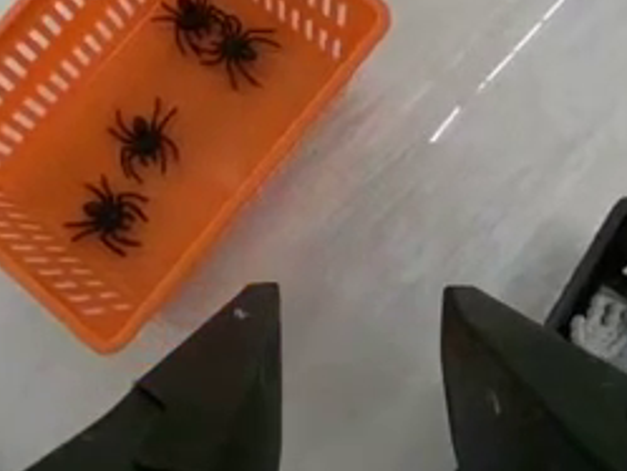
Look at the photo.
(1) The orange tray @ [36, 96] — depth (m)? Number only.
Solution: 0.319
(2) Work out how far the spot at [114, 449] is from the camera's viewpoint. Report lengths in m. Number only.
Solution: 0.065
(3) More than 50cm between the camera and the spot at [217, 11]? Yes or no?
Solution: no
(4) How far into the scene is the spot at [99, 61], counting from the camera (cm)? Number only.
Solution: 33.4
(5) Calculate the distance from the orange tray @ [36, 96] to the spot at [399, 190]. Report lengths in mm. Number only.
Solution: 149
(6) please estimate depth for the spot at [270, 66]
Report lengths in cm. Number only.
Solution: 33.0
